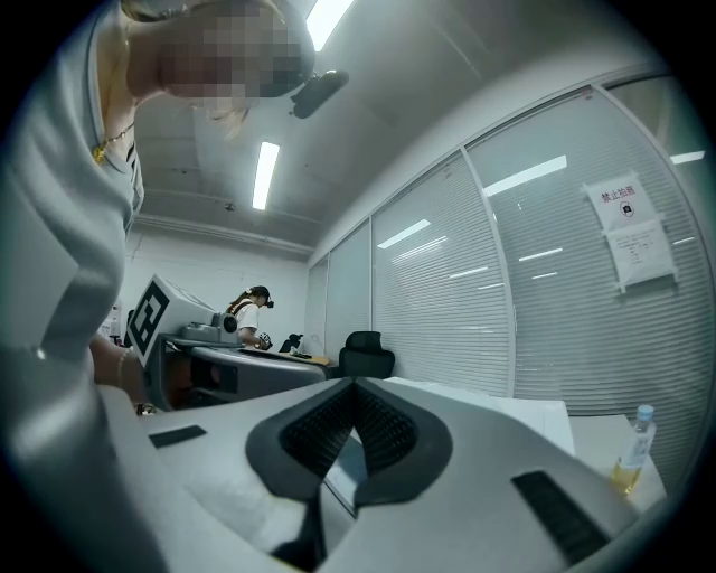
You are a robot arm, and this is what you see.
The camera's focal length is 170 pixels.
(1) Judge whether the spot at column 213, row 250 lies more than 4 ft away from the camera.
Solution: yes
(2) Distance to the spot at column 399, row 163 exceeds distance to the spot at column 405, row 302 by how much? Give it in feet.
Solution: I'd say 0.6 ft.
(3) What's the distance from my viewpoint to the spot at column 433, row 195? Give it in feet.
Solution: 3.5 ft, roughly.
(4) need distance the spot at column 294, row 249 to the spot at column 231, row 156
Give it in feet.
Solution: Approximately 6.5 ft.
(5) Of the two, the spot at column 231, row 156 and the spot at column 294, row 249, which one is farther back?
Solution: the spot at column 294, row 249
(6) What is the distance between the spot at column 433, row 195 and the spot at column 213, row 250, measured point to point? Give it in feet.
Solution: 12.8 ft
(7) How far off is the spot at column 214, row 219 from whoever took this picture? Give it in feet.
Solution: About 8.3 ft from the camera.
